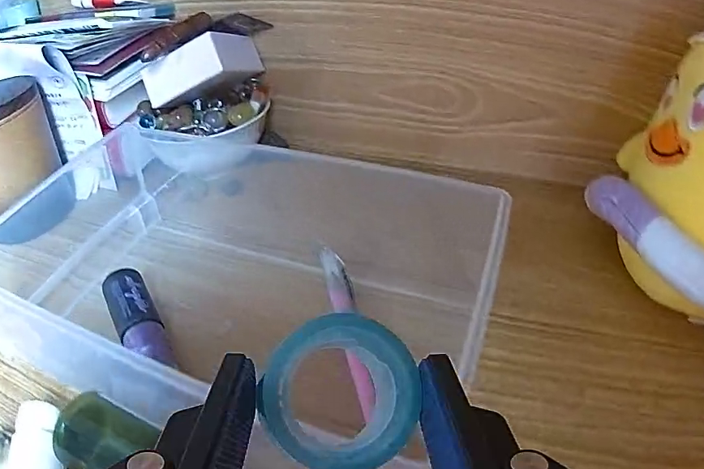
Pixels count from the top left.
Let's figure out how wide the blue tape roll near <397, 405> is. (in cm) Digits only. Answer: 3.7
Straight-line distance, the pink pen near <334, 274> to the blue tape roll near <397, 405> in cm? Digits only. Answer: 18.2
